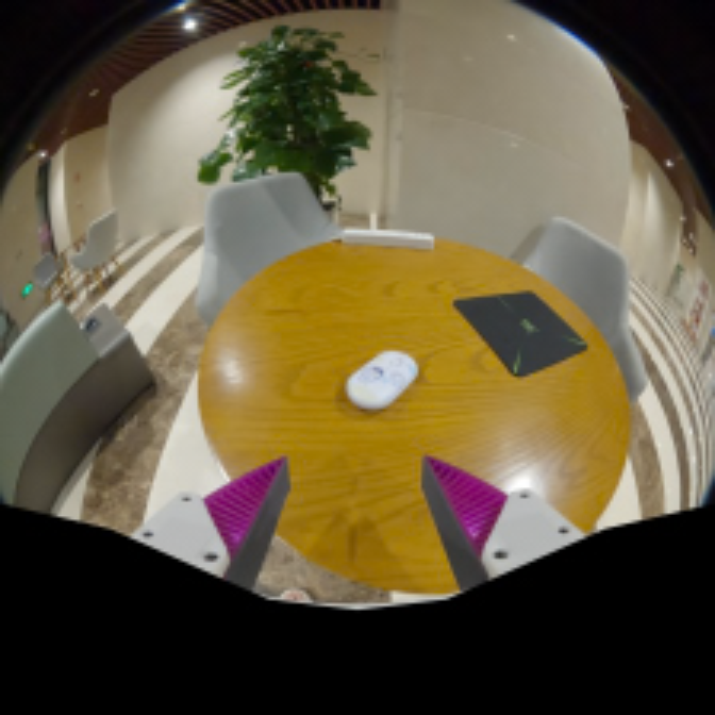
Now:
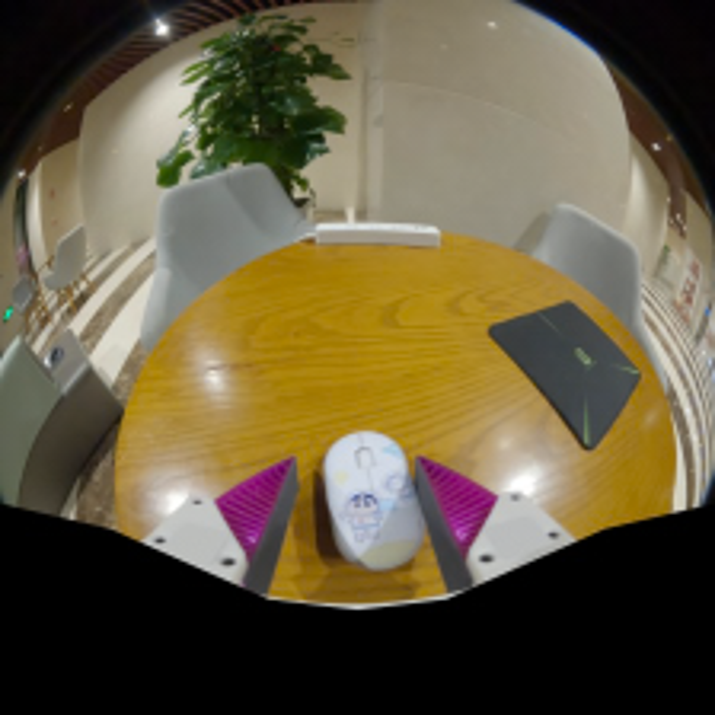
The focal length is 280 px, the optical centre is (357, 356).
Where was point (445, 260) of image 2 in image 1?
[435, 259]
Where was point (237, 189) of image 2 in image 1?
[276, 193]
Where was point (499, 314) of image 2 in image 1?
[464, 294]
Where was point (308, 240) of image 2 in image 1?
[335, 241]
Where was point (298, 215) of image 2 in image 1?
[326, 218]
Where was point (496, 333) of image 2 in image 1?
[460, 306]
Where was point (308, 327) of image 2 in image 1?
[336, 293]
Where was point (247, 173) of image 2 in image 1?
[284, 180]
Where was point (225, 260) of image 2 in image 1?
[263, 252]
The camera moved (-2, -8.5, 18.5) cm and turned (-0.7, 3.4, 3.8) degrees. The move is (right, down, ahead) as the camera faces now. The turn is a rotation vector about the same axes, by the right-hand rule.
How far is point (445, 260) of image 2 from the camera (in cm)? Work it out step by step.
Same point in image 1: (435, 259)
Lens distortion: too large to triangulate
Estimated depth ≈ 45.4 cm
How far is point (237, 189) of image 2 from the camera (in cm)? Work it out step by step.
Same point in image 1: (276, 193)
Lens distortion: too large to triangulate
Estimated depth ≈ 84.1 cm
